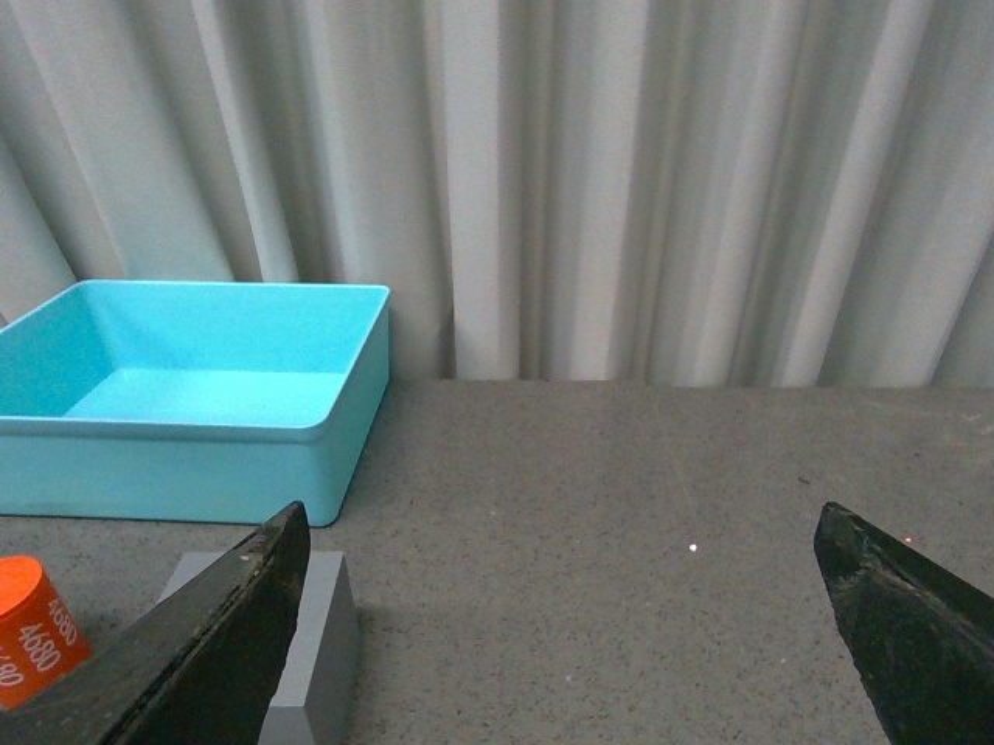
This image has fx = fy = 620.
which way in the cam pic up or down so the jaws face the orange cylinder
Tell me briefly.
Down, as the camera sees it.

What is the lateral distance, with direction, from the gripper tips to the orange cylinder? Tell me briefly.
Best guess: 0.247 m left.

